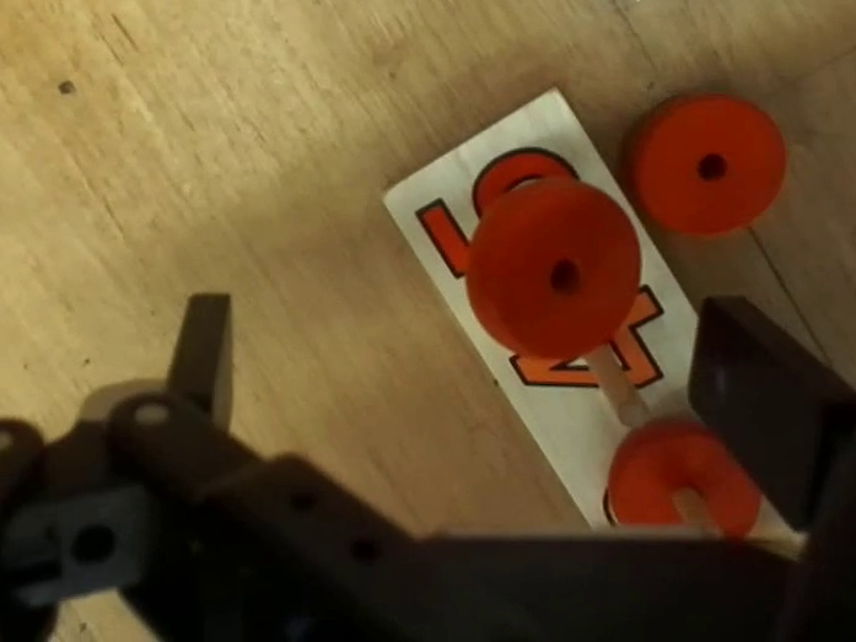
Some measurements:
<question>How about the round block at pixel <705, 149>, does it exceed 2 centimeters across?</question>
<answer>yes</answer>
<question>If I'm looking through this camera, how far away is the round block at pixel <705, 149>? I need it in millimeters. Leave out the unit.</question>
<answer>226</answer>
